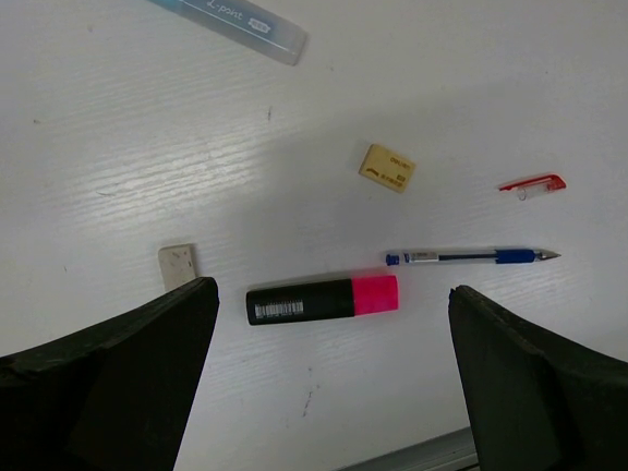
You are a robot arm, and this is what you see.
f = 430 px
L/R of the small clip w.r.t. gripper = right
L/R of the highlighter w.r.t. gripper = left
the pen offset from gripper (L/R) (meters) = right 0.10
